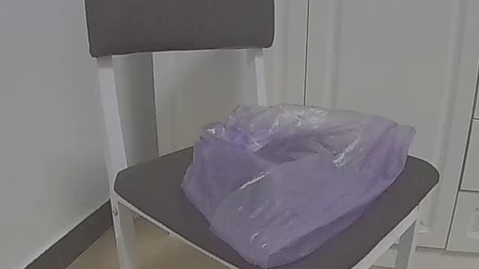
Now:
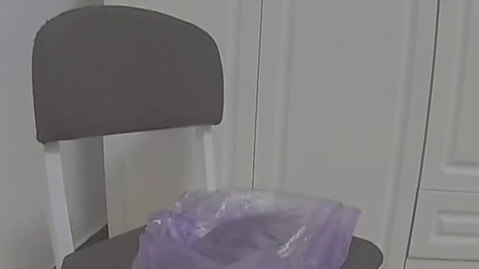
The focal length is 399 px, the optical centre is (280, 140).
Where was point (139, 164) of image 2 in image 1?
[189, 94]
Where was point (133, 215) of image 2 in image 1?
[184, 138]
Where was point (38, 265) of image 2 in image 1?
[90, 199]
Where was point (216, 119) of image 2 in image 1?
[267, 41]
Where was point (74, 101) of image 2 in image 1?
[125, 12]
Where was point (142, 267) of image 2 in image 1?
[196, 169]
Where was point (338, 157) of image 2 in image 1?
[391, 83]
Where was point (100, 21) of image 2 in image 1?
out of view
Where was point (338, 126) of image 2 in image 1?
[391, 51]
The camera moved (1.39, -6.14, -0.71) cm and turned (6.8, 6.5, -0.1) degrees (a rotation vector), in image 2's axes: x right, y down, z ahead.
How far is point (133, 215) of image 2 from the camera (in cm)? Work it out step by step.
In image 1: (184, 138)
Lens distortion: too large to triangulate
Depth ≈ 101.6 cm
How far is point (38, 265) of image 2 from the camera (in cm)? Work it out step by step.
In image 1: (90, 199)
Lens distortion: too large to triangulate
Depth ≈ 101.2 cm
